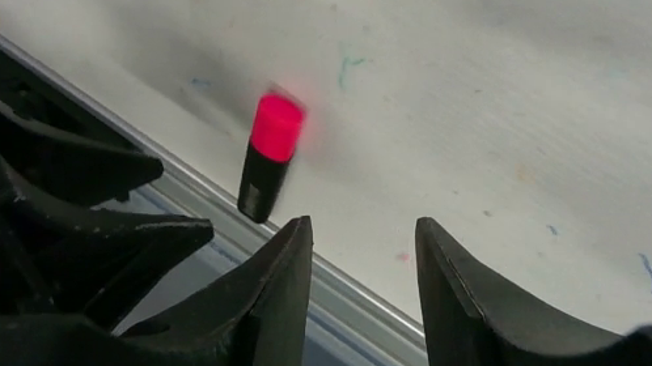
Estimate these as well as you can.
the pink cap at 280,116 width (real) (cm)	2.6
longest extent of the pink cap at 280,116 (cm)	3.7
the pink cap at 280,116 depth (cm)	27.7
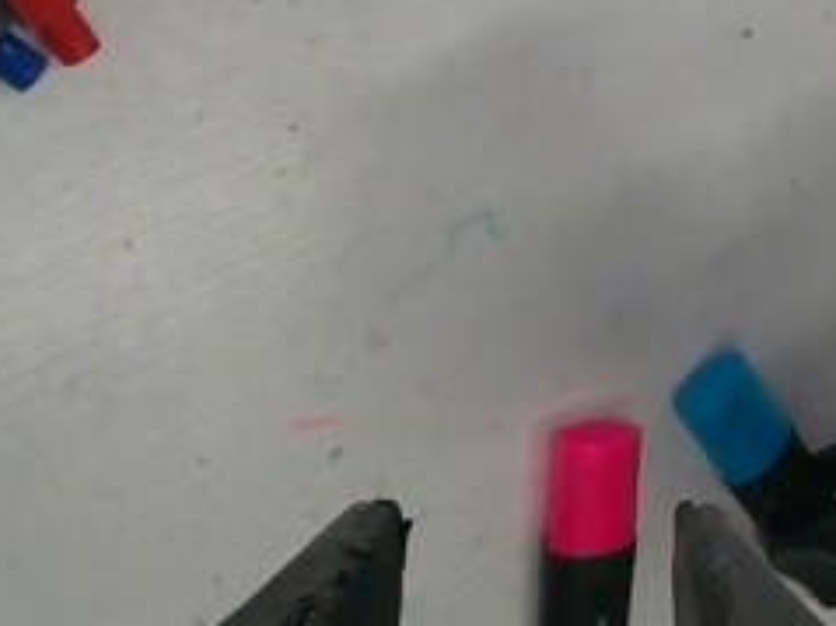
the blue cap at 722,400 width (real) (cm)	2.5
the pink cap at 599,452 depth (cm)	36.3
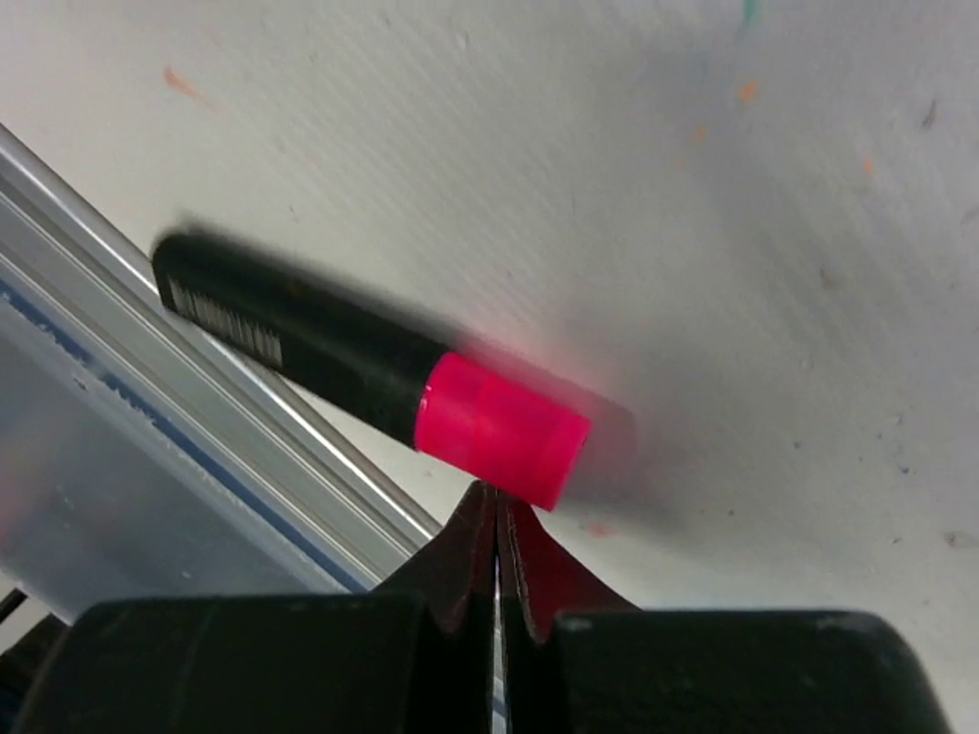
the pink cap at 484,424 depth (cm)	11.8
